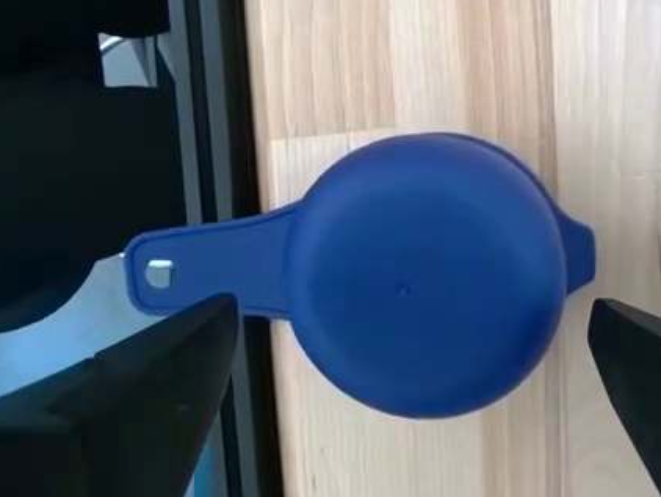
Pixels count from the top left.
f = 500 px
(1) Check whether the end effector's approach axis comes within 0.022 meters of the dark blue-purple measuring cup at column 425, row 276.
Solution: Yes.
